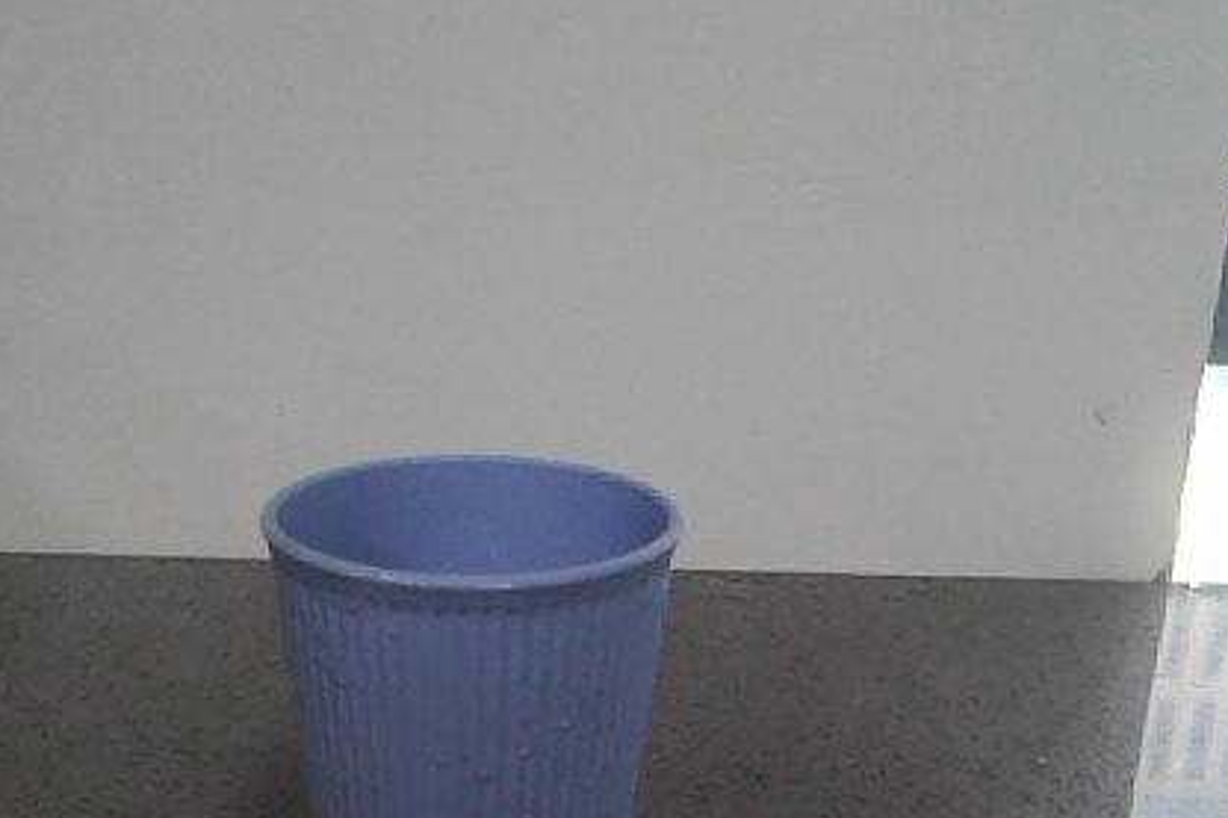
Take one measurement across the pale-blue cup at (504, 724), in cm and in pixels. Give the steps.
Real size ≈ 6.7 cm
Edge pixels: (304, 758), (654, 699)
Size in pixels = √((654 - 304)² + (758 - 699)²) = 355 px
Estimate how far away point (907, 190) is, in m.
0.52
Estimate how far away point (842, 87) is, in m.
0.51
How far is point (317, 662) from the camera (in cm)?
26.1
